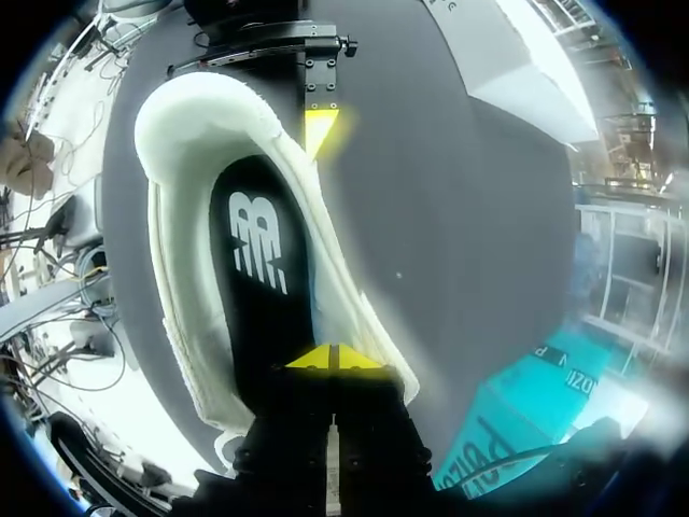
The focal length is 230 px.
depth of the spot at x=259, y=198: 114 mm
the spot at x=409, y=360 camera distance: 203 mm
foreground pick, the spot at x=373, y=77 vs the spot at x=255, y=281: the spot at x=255, y=281
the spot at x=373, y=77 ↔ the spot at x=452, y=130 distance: 92 mm
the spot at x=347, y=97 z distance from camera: 153 mm
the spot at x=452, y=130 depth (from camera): 174 mm
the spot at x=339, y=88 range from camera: 151 mm
